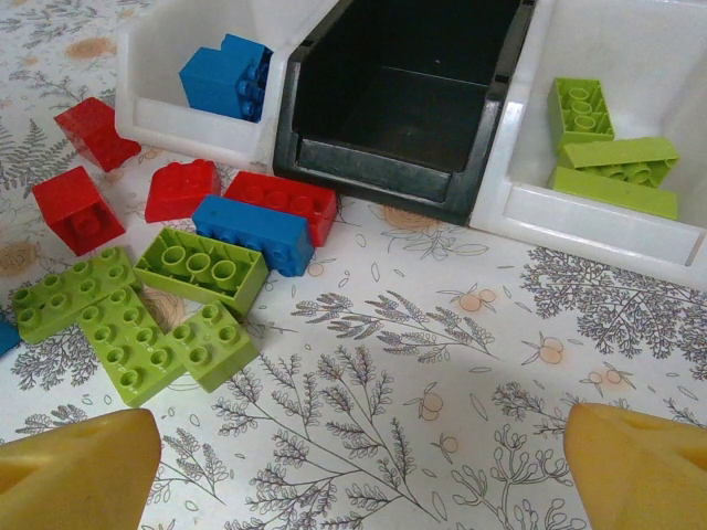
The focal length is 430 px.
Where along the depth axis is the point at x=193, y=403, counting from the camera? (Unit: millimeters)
211 mm from the camera.
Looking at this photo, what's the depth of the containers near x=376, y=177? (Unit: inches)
Estimated at 9.7 in.
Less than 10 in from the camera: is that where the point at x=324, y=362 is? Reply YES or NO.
YES
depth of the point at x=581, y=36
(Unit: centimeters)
I'd say 29.2 cm.
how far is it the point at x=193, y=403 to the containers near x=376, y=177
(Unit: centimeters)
Estimated: 15.3 cm.
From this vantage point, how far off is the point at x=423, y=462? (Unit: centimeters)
Around 19.2 cm.
